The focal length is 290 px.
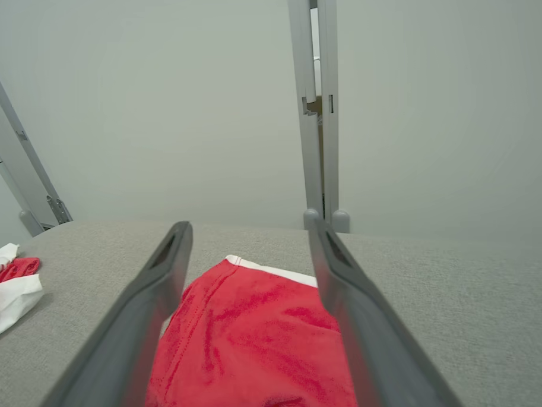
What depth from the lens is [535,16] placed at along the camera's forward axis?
45.1cm

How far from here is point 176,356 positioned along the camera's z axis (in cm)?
19.6

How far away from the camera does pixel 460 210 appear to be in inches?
24.71

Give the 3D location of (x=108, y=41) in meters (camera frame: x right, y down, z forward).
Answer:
(-0.395, -0.398, 0.669)

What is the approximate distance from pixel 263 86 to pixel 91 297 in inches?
19.94

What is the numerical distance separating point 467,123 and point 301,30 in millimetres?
343

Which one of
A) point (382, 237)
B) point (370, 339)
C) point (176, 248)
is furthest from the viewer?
point (382, 237)

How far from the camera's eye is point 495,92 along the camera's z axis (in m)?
0.51

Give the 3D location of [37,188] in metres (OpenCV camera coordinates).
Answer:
(-0.896, -0.058, 1.024)

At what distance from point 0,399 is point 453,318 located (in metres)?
0.43

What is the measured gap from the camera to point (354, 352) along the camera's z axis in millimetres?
71

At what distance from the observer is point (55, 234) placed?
538 millimetres

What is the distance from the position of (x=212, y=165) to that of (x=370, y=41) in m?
0.44

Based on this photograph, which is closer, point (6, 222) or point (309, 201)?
point (309, 201)

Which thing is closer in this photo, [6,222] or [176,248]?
[176,248]

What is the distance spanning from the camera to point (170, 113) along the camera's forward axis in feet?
2.36

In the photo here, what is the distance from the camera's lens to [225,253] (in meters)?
0.40

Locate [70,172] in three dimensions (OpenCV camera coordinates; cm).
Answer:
(-71.2, -11.1, 96.7)

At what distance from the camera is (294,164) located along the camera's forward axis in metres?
0.69

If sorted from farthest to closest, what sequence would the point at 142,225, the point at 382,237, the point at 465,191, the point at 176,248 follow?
the point at 465,191
the point at 142,225
the point at 382,237
the point at 176,248

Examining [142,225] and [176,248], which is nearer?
[176,248]

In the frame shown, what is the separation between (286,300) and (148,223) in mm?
368

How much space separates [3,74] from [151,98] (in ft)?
1.92
